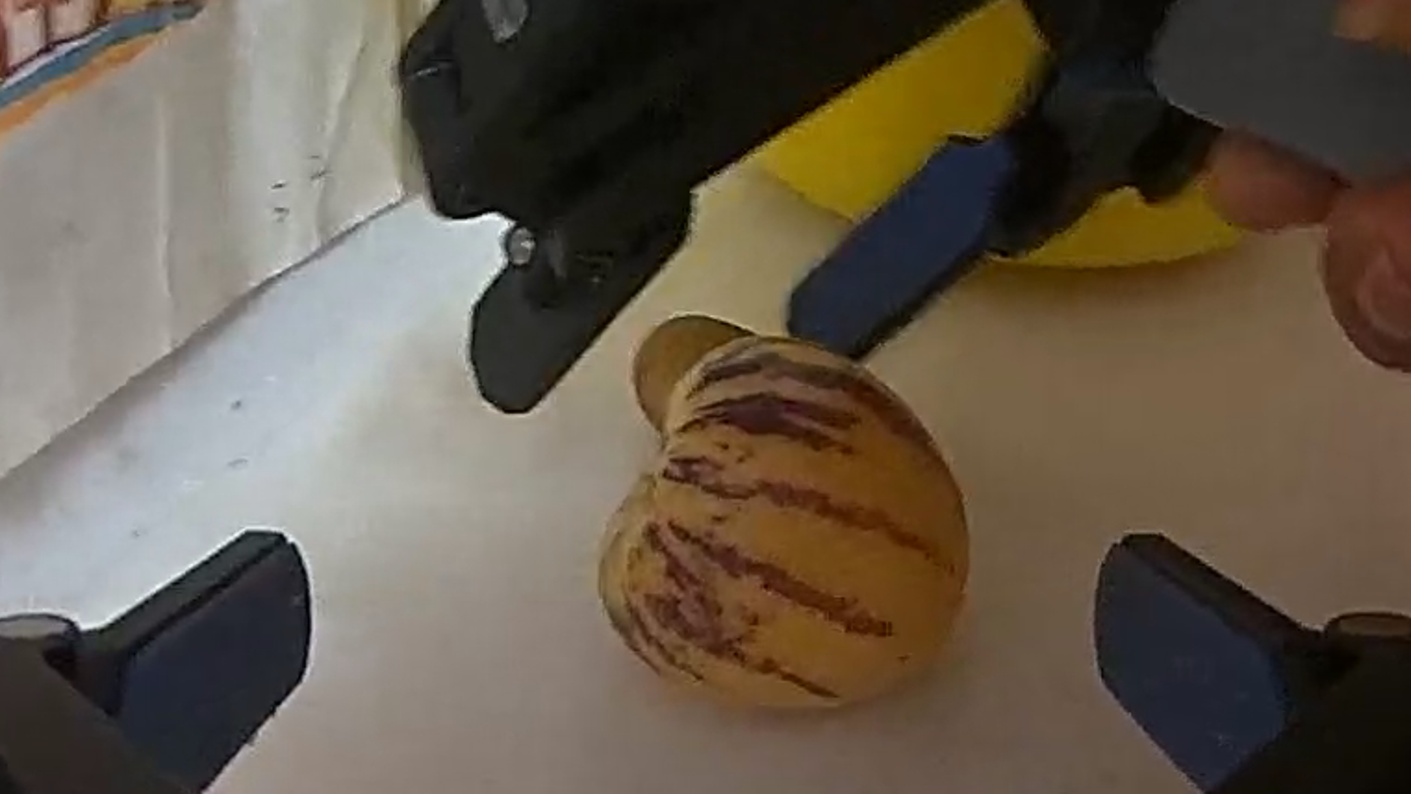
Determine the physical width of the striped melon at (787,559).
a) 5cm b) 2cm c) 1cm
a) 5cm
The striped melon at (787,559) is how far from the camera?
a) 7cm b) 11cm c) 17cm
c) 17cm
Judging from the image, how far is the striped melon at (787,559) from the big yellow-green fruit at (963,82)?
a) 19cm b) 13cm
b) 13cm
